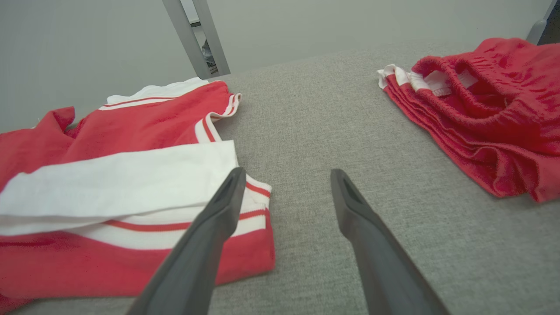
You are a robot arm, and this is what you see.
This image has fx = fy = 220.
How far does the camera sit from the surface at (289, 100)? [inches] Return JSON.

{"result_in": 8.8}

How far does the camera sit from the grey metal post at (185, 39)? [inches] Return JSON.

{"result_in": 21.5}

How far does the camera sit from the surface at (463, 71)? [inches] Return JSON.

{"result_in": 6.8}

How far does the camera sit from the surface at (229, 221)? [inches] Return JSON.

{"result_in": 3.3}

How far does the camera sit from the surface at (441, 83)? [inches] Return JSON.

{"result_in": 6.8}

